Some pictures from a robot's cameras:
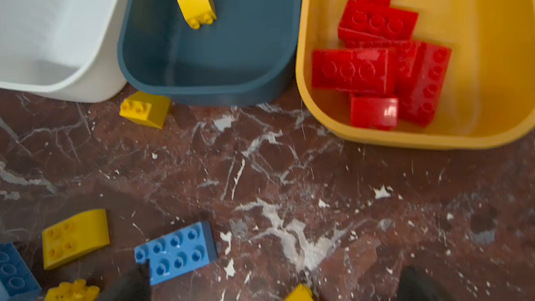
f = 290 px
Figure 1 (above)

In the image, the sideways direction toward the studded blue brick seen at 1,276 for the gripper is left.
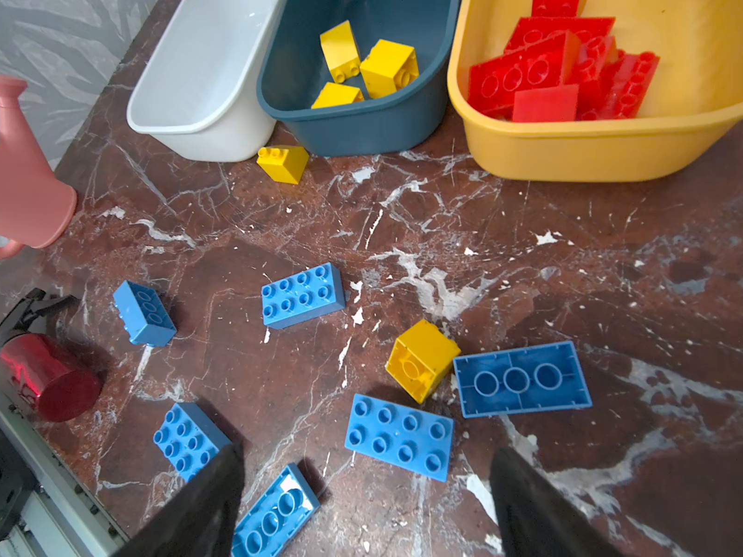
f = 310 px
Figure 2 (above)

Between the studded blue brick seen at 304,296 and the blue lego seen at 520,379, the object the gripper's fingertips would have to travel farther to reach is the studded blue brick.
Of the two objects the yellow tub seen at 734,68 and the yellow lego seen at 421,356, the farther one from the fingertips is the yellow tub.
